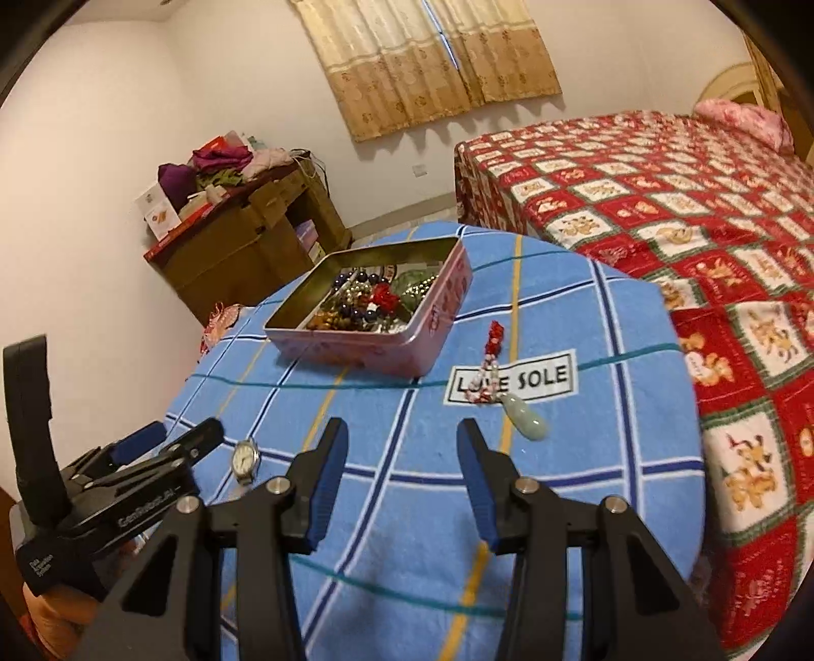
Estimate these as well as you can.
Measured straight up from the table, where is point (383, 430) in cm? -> 0.0
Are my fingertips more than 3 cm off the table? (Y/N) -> Y
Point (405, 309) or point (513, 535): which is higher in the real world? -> point (513, 535)
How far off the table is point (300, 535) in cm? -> 12.3
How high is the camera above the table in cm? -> 18.0
